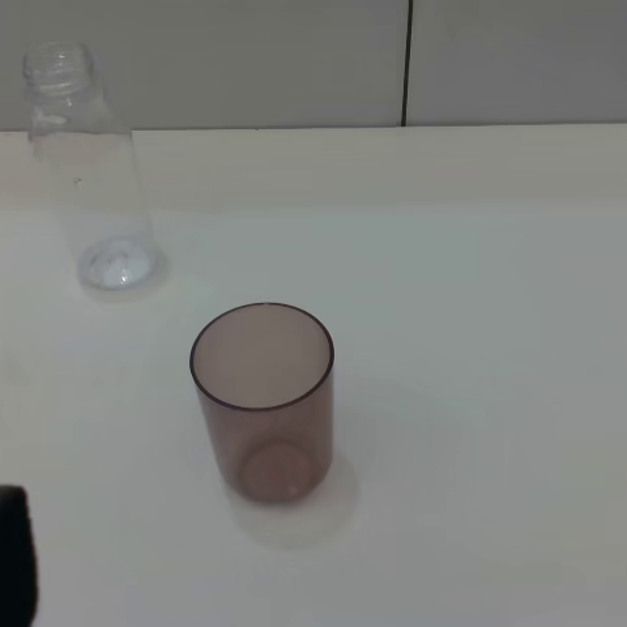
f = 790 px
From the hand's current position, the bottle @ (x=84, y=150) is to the left.
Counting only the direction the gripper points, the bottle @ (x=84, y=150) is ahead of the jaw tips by 402 millimeters.
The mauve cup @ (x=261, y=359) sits 301 millimeters from the gripper's fingertips.
